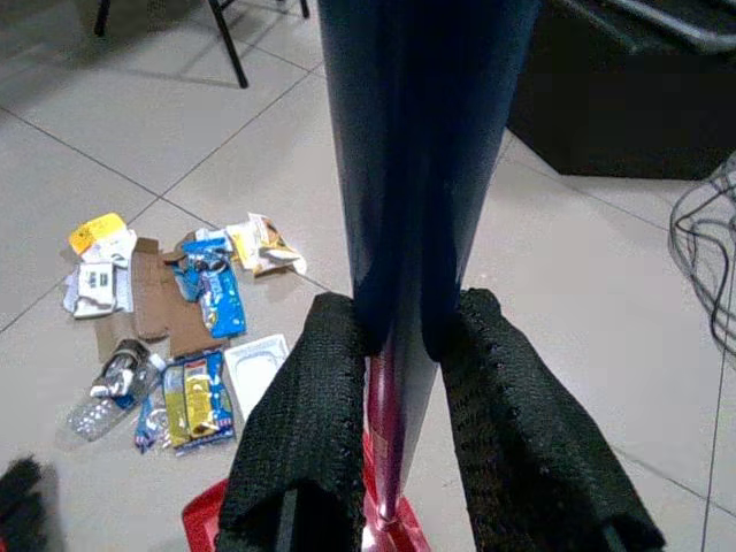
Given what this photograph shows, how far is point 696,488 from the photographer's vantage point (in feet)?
2.424

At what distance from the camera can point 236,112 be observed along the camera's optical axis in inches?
42.58

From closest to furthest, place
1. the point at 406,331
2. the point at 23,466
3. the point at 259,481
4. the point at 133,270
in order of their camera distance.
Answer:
1. the point at 259,481
2. the point at 406,331
3. the point at 23,466
4. the point at 133,270

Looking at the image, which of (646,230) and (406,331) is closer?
(406,331)

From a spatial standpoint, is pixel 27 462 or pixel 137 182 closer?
pixel 27 462

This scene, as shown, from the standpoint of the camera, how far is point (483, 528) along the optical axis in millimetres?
71

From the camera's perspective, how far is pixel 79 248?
813 millimetres

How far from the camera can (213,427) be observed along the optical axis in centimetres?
68.2

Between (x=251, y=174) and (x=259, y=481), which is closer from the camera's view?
(x=259, y=481)

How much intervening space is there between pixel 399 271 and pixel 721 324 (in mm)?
1085

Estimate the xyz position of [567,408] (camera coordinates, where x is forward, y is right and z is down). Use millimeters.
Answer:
(64, 28, 19)

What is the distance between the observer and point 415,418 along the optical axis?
137 mm

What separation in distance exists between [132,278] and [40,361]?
185 millimetres

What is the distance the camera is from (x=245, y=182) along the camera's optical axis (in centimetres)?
97.2

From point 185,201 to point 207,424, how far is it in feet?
1.506

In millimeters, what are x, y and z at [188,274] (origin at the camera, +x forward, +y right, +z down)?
(810, -314, 6)

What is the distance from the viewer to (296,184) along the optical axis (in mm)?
981

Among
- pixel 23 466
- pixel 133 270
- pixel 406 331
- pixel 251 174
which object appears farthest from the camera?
pixel 251 174

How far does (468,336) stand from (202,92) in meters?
1.185

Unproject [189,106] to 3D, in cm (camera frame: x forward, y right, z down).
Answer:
(107.5, -41.5, -38.2)

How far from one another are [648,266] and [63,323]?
3.627 ft

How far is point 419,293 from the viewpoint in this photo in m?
0.076

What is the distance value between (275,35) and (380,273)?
1378mm
